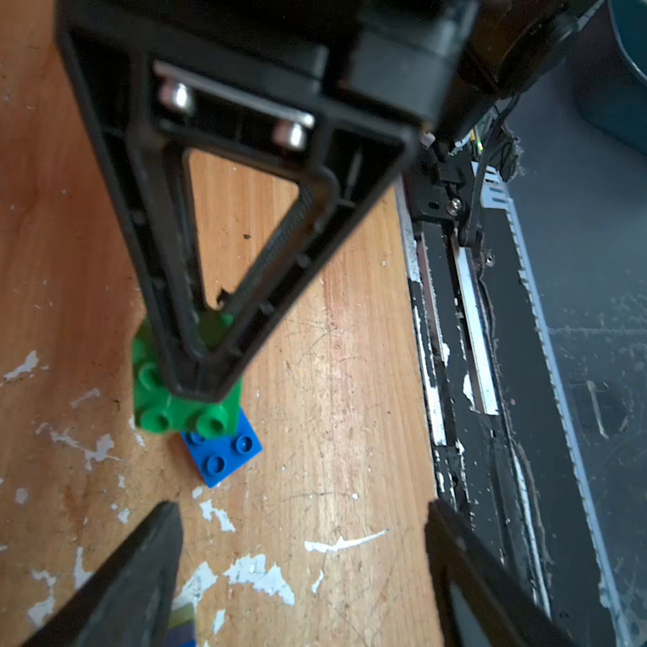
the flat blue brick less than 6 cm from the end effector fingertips No.
